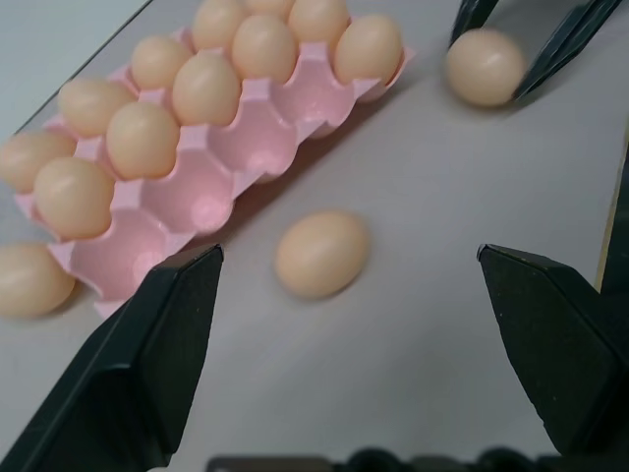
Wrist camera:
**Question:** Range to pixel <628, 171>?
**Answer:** 20.2cm from the camera.

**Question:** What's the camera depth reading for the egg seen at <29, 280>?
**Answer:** The depth is 18.3cm.

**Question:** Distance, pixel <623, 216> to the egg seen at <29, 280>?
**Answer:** The distance is about 29.2cm.

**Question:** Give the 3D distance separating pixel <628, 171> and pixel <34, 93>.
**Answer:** Approximately 38.3cm.

